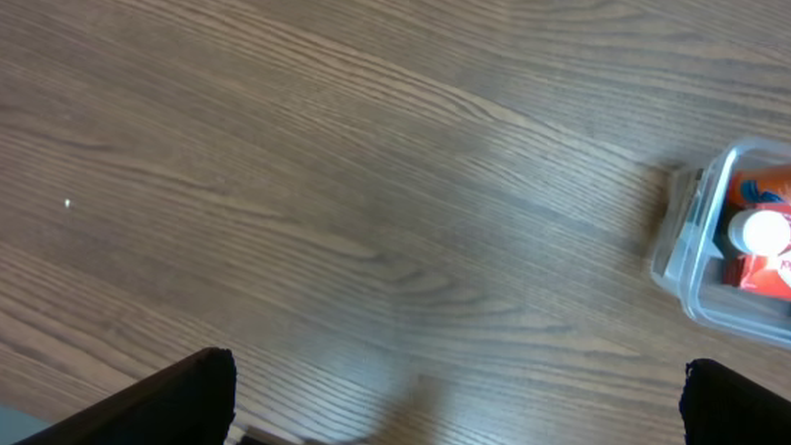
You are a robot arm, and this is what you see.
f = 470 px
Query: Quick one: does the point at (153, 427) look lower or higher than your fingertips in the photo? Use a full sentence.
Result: In the photo, the point at (153, 427) appears lower than the fingertips.
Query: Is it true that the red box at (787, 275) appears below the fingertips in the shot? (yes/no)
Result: No.
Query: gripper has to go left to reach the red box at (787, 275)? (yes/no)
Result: No
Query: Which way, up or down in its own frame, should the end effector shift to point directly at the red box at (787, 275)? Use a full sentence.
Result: To aim directly at the red box at (787, 275), the end effector must shift, in its own frame, down.
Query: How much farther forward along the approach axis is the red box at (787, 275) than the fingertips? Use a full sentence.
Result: Counting only the direction the gripper points, the red box at (787, 275) is ahead of the jaw tips by 0.249 m.
